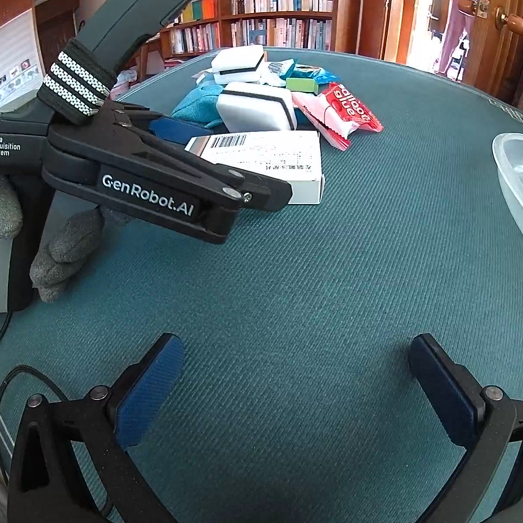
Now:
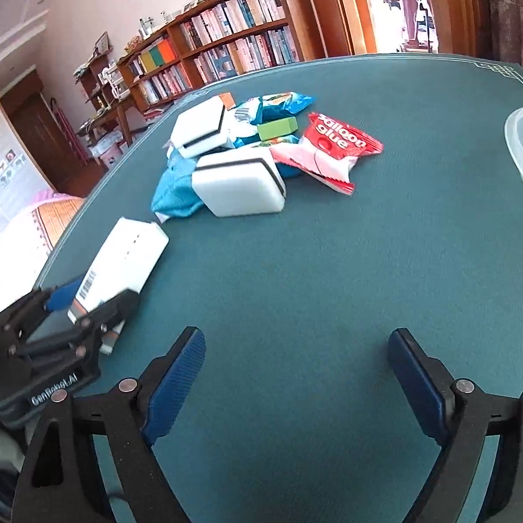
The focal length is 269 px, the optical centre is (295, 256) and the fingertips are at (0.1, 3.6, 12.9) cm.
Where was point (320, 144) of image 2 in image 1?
[333, 103]
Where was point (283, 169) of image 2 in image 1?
[298, 114]
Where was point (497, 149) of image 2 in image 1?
[483, 157]
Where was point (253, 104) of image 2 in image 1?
[287, 63]
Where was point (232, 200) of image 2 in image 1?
[247, 125]
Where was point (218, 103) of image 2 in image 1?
[259, 50]
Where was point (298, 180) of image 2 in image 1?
[306, 127]
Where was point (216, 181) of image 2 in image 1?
[238, 107]
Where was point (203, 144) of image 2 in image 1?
[237, 75]
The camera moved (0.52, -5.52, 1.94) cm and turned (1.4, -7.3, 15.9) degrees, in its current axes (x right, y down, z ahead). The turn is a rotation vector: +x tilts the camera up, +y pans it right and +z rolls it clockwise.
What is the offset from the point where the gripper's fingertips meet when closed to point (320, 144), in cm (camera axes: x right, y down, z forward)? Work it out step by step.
Same point in image 1: (333, 103)
Lens distortion: too large to triangulate
Depth by eye: about 18.2 cm
Right of the camera: about 1.8 cm
Down from the camera: about -8.1 cm
Offset = (right, down, depth) - fingertips = (1.8, -8.1, 18.2) - (0.1, 3.6, 12.9) = (1.7, -11.7, 5.3) cm
If I closed now, would that point be between the fingertips? no
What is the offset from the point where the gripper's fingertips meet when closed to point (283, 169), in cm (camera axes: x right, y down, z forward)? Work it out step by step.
Same point in image 1: (298, 114)
Lens distortion: too large to triangulate
Depth by eye: about 20.9 cm
Right of the camera: about -1.0 cm
Down from the camera: about -7.1 cm
Offset = (right, down, depth) - fingertips = (-1.0, -7.1, 20.9) - (0.1, 3.6, 12.9) = (-1.1, -10.7, 8.0) cm
If I closed now, would that point be between the fingertips? no
